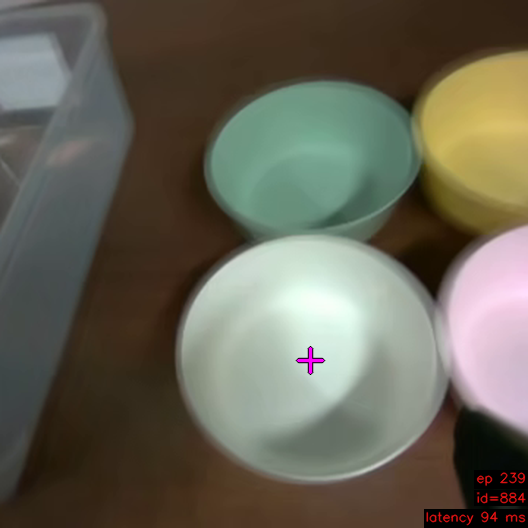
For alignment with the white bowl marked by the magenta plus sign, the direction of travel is right.
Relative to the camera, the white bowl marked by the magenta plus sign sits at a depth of 10.3 in.
